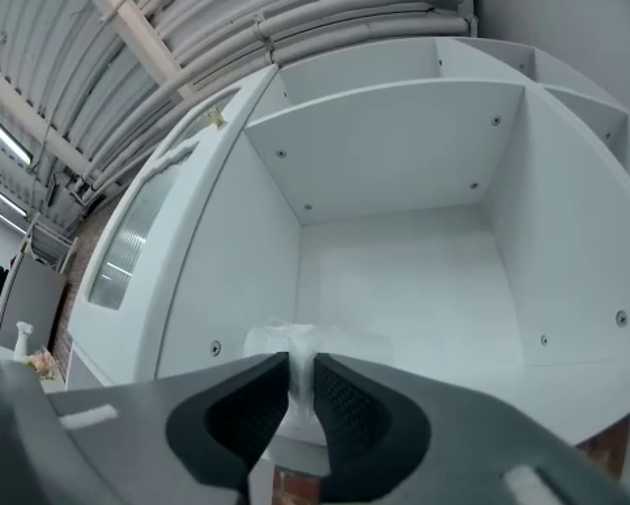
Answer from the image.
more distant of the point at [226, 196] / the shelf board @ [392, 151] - the shelf board @ [392, 151]
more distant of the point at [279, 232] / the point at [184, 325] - the point at [279, 232]
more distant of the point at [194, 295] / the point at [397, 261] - the point at [397, 261]
